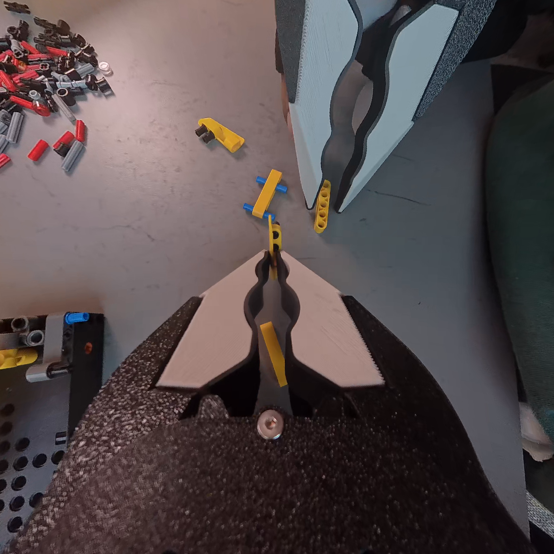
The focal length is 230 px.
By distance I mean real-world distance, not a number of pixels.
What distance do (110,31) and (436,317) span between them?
345 mm

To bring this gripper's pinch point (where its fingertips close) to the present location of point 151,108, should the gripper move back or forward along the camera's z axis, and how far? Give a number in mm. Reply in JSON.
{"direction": "forward", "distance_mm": 30}

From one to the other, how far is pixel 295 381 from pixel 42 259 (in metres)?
0.183

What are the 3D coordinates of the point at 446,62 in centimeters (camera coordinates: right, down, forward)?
(8.2, -10.3, 11.2)

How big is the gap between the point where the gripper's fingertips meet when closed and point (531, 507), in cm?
27.2

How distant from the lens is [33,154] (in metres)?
0.162

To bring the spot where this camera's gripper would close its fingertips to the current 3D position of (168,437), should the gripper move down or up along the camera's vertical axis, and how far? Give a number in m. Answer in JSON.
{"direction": "down", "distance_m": 0.049}

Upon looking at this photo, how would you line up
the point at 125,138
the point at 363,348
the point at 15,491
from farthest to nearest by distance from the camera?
the point at 125,138 → the point at 15,491 → the point at 363,348

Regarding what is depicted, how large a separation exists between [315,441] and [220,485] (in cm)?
2.0

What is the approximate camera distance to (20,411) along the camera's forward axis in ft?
0.371

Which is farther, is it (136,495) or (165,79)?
(165,79)

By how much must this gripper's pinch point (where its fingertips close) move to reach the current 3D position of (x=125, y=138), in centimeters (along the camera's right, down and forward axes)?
(-11.5, -9.0, 2.3)

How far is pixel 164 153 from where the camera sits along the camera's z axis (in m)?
0.175

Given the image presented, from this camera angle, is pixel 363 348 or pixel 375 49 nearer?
pixel 363 348

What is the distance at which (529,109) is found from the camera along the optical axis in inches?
6.73

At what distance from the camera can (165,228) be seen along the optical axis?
164 millimetres

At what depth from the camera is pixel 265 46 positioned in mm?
204

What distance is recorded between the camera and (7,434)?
111mm

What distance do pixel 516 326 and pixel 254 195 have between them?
0.195 metres

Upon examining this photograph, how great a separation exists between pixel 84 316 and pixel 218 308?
0.084 m

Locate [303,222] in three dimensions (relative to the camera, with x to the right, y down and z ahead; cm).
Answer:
(2.0, -4.1, 17.3)

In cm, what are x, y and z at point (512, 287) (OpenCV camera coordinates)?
(15.6, 0.7, 15.4)

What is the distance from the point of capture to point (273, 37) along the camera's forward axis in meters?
0.207

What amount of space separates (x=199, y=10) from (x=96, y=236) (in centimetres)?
22.1

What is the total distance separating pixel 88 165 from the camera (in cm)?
16.8

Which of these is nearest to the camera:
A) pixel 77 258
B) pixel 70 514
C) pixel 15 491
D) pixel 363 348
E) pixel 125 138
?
pixel 70 514

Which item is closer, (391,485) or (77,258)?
(391,485)
